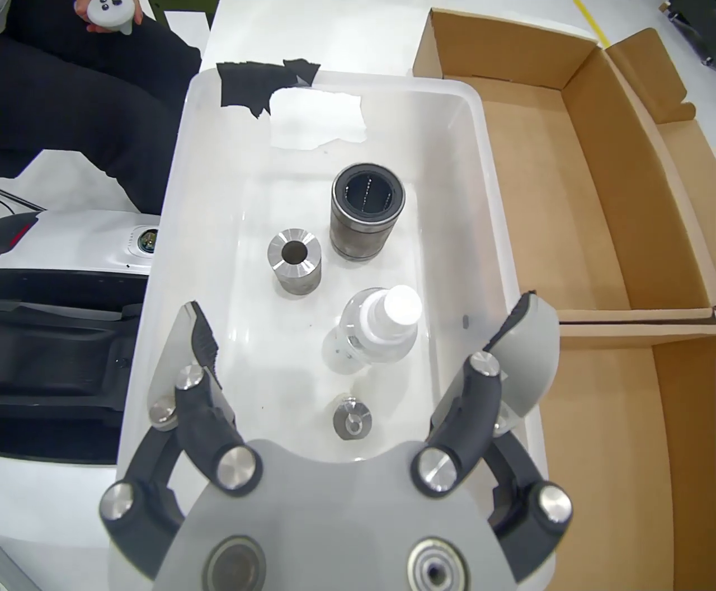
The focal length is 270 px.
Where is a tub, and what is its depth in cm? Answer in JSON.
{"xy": [173, 223], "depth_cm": 14.8}
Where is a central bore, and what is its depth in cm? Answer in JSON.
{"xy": [295, 259], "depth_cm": 19.7}
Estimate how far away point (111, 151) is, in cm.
38.9
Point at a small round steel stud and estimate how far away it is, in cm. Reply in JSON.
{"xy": [351, 418], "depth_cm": 16.0}
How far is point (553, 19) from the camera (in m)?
1.322
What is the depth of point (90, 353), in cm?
46.4
